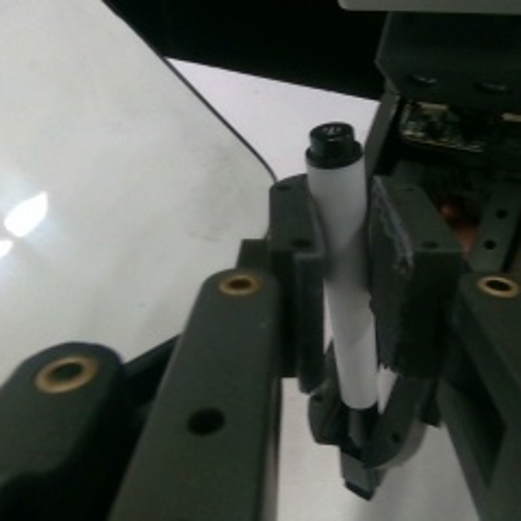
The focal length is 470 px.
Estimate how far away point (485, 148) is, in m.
0.146
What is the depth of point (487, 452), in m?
0.070
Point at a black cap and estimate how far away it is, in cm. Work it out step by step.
Position in the image: (335, 150)
Edges: (311, 145), (359, 145)
Apparent span = 359 - 311 = 48 px
Real span ≈ 1.0 cm
Distance = focal length * real span / apparent span = 470 * 1.0 / 48 = 9.8 cm
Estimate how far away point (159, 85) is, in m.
0.250
